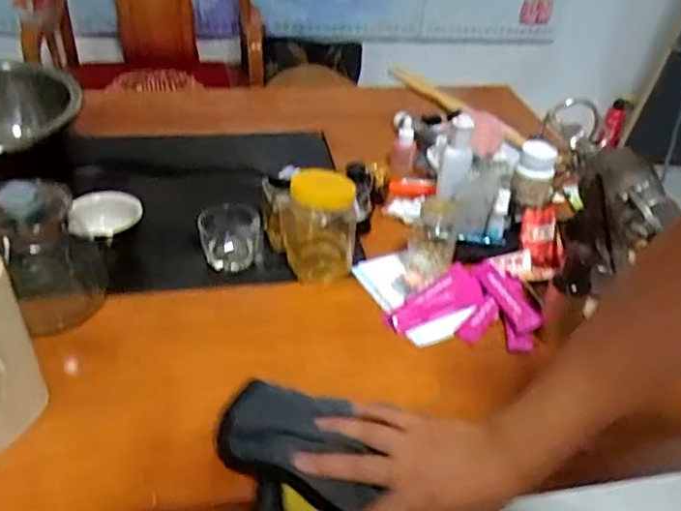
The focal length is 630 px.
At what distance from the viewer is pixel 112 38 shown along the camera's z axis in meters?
1.89

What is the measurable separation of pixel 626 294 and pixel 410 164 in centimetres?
50.7

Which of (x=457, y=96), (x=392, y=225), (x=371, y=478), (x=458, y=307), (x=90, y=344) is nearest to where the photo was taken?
(x=371, y=478)

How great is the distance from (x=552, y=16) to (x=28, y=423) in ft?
6.79

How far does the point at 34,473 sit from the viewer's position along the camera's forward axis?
0.51 meters

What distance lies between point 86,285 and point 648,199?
57.8cm

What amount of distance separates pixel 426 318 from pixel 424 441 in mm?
187

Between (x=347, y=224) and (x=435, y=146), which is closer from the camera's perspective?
(x=347, y=224)

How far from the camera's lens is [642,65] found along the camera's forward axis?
224.2 cm

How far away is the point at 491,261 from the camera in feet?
2.38

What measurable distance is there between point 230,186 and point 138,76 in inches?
37.84

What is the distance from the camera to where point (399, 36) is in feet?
6.56

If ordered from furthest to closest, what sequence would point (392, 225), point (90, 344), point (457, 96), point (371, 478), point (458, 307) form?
point (457, 96) → point (392, 225) → point (458, 307) → point (90, 344) → point (371, 478)

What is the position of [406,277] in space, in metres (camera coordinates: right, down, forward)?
(0.074, 0.024, 0.699)

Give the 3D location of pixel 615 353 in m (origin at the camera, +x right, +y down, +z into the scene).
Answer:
(0.194, 0.069, 0.440)

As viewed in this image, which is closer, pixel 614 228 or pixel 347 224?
pixel 614 228

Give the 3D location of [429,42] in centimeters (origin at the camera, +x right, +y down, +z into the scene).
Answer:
(28.6, -68.8, 203.1)

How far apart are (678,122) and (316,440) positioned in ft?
6.38

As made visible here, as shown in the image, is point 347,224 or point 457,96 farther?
point 457,96

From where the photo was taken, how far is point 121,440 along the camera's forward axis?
53.8 cm

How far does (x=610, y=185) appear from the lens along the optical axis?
25.22 inches

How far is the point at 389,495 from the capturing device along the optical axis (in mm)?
501

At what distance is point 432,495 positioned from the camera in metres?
0.49
